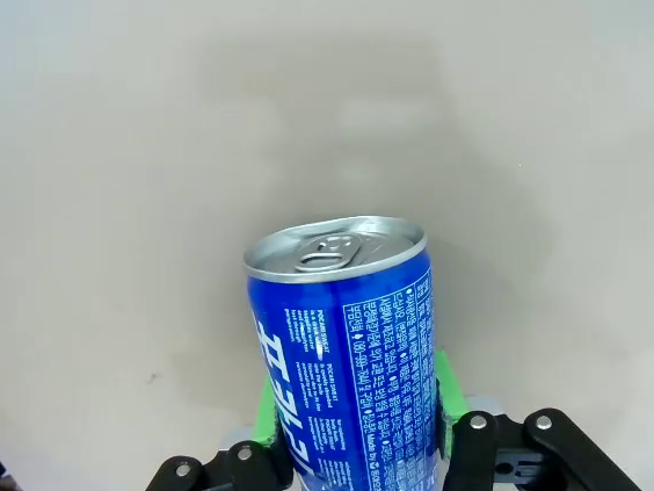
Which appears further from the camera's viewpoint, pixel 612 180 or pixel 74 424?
pixel 74 424

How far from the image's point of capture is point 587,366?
0.484ft

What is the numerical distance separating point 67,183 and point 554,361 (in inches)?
8.13

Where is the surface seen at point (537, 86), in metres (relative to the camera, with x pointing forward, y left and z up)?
(0.120, -0.069, 0.054)

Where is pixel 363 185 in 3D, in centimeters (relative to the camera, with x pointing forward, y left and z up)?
(13.5, -1.2, 2.0)

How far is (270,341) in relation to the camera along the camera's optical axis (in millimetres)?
103

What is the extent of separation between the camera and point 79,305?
157mm

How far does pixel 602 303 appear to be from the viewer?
0.139 m

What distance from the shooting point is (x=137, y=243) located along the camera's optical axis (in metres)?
0.147

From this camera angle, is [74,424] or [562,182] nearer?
[562,182]

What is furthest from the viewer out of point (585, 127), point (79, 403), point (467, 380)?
point (79, 403)

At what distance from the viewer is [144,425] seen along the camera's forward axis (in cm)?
17.3

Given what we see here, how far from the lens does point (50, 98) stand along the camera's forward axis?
0.434 feet

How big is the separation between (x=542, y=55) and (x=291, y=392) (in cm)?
13.0

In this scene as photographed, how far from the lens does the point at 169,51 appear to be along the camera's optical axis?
126 millimetres

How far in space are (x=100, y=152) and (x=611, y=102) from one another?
18.5 cm

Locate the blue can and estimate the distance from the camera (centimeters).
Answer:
(349, 375), 9.7 centimeters

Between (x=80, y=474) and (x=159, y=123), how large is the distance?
20.5 centimetres
